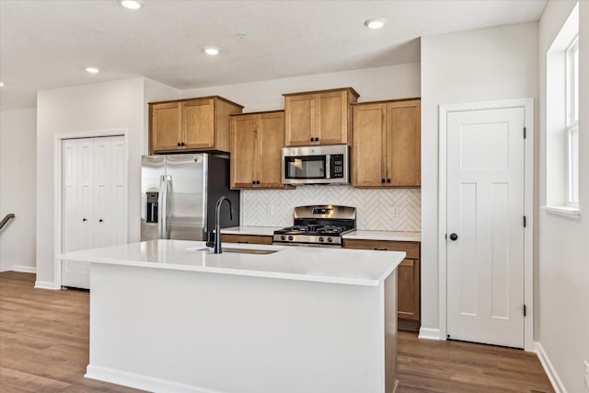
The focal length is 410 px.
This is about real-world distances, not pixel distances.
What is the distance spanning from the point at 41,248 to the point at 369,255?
5.07 metres

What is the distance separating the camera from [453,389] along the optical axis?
2693mm

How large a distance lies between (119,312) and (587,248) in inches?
109

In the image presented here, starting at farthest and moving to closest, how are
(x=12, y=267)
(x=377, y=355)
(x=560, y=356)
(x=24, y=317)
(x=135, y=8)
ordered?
(x=12, y=267), (x=24, y=317), (x=135, y=8), (x=560, y=356), (x=377, y=355)

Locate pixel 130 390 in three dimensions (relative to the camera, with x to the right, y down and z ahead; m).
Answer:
(-1.06, 1.25, 2.65)

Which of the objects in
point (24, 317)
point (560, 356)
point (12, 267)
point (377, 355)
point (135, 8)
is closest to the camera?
point (377, 355)

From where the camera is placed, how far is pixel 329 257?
2.50 metres

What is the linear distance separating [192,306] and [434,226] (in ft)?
7.44

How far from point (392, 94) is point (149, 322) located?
344 centimetres

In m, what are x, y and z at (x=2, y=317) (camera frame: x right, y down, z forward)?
(-3.04, 1.26, 4.29)

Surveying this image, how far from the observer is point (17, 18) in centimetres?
336

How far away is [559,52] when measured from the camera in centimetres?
301

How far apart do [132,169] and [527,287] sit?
4.41m

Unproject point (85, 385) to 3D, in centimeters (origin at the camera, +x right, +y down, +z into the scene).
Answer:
(-139, 125, 273)

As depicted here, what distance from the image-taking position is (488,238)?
3.53 metres

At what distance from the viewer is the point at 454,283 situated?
364 centimetres

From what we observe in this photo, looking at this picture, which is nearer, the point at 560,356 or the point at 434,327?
the point at 560,356

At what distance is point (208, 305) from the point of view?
2498 millimetres

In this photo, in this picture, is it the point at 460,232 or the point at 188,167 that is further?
the point at 188,167

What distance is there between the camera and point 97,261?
2516 millimetres

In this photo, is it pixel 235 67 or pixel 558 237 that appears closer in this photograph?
pixel 558 237

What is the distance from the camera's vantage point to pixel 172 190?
15.5ft

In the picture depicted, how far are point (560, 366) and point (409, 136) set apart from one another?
92.6 inches
